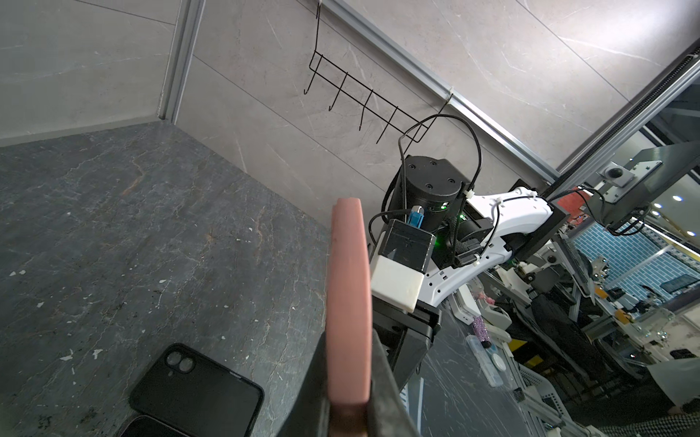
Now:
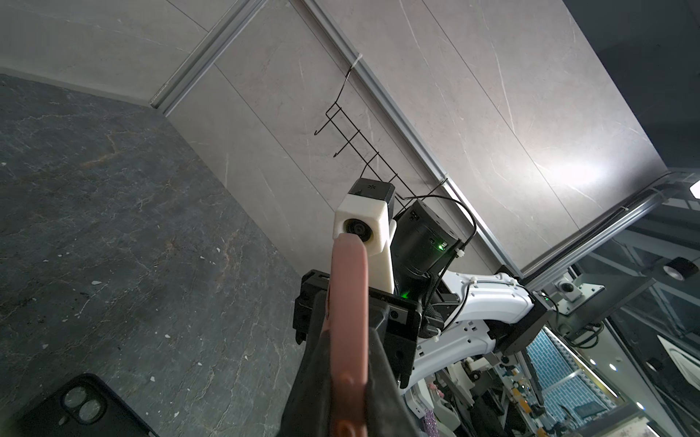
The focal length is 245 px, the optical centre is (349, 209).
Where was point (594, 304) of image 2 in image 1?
[647, 184]
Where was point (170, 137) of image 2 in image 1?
[183, 142]
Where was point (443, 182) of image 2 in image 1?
[449, 100]
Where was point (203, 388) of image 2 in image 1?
[262, 336]
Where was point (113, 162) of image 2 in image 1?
[143, 183]
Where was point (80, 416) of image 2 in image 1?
[181, 369]
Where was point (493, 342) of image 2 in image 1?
[510, 253]
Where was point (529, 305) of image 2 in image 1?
[549, 213]
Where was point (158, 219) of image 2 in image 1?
[193, 219]
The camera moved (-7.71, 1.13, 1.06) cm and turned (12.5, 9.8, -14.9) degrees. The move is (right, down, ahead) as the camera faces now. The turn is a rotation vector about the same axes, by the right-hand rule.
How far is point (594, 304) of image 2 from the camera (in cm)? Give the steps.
Match in image 1: (647, 184)
Lens distortion: small
With the camera's turn undone = (647, 184) rotated by (-12.5, -9.8, 14.9) degrees = (558, 299)
Parallax in x = 558 - 594 = -36 px
Pixels from centre = 558 - 349 = 209 px
Depth = (focal length * move right - pixels from centre * move ahead) / parallax = (245 * (-7.71) - 209 * 1.06) / (-36) = (-1888.95 - 221.54) / (-36) = -2110.49 / (-36) = 58.6 cm
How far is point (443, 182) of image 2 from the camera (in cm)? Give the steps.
Match in image 1: (449, 100)
Lens distortion: small, but non-square pixels can throw off triangulation
Estimated depth ~ 66.5 cm
